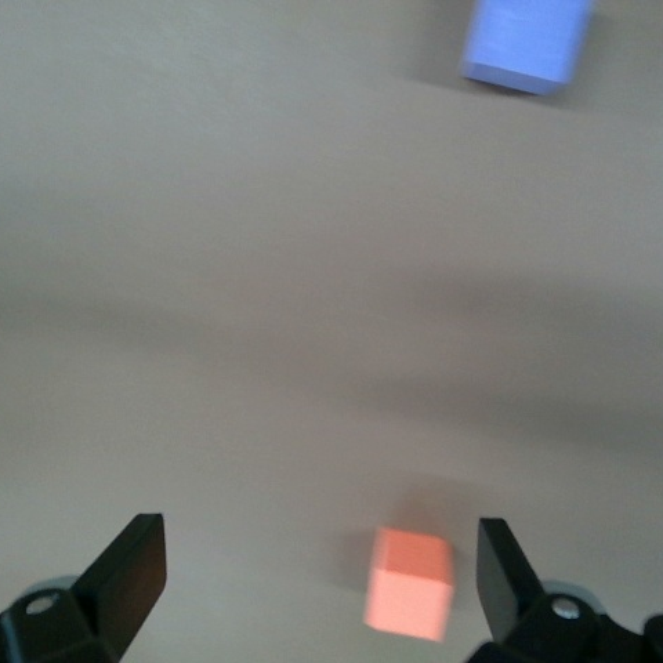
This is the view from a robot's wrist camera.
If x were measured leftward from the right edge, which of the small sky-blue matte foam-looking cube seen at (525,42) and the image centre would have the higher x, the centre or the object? The centre
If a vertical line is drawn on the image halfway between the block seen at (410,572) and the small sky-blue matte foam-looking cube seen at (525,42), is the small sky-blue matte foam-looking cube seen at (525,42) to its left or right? Right
